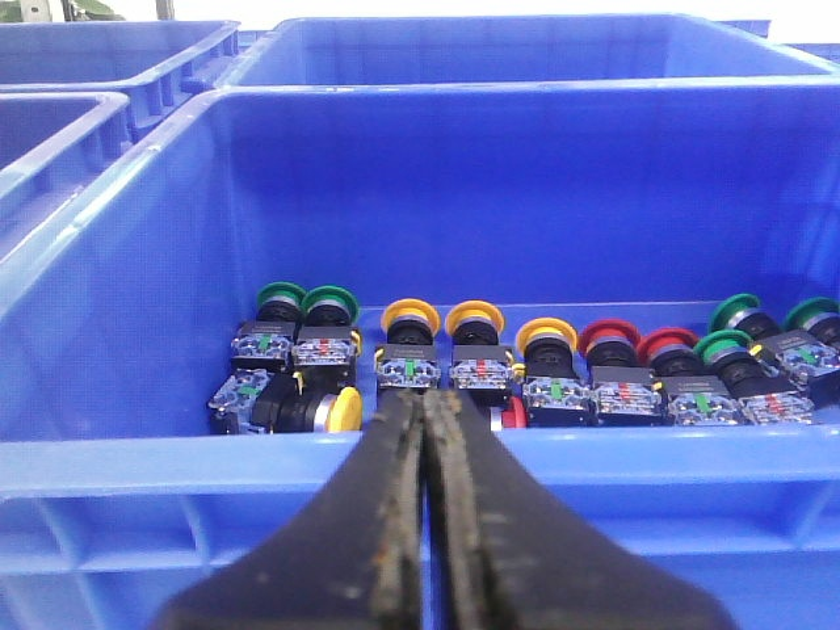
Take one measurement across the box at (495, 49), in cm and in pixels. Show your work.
True size: about 41.3 cm
Edge pixels: (245, 53), (773, 46)
Size in the image = sqrt((773 - 245)^2 + (53 - 46)^2) = 528 px
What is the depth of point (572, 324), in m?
0.45
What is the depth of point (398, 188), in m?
0.42
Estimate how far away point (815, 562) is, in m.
0.17
